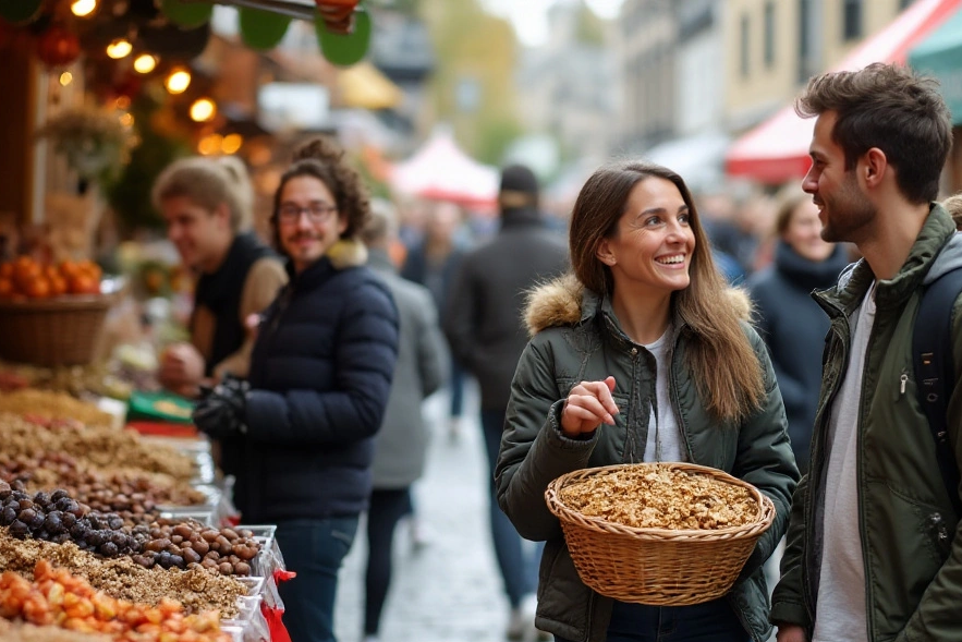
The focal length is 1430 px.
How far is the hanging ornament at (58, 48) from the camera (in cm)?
686.7
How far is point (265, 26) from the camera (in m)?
5.71
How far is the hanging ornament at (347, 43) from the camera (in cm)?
593.4
